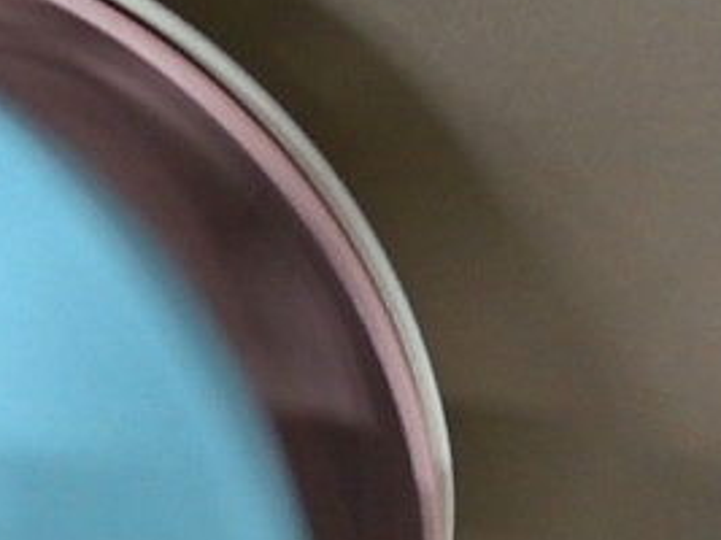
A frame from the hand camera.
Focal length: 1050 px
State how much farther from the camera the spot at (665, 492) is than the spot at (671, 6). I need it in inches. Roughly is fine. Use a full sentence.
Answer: From the camera, the spot at (665, 492) is more distant than the spot at (671, 6) by 1 inch.
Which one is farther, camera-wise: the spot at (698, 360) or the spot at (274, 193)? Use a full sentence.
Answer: Of the spot at (698, 360) and the spot at (274, 193), the one farther from the camera is the spot at (698, 360).
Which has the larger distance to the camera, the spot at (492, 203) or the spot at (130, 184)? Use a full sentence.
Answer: Seen from the camera, of the spot at (492, 203) and the spot at (130, 184) the further one is the spot at (492, 203).
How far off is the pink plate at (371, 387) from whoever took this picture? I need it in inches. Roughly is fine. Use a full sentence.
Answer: The distance from the camera to the pink plate at (371, 387) is 6 inches.
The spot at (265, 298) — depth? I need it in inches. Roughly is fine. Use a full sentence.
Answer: In camera coordinates, the spot at (265, 298) has a depth of 6 inches.
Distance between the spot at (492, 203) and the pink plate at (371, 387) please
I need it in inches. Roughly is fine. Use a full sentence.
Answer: The spot at (492, 203) and the pink plate at (371, 387) sit about 2 inches from each other.
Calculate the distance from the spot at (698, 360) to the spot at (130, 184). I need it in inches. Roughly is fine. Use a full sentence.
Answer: As the crow flies, the spot at (698, 360) to the spot at (130, 184) is 4 inches.
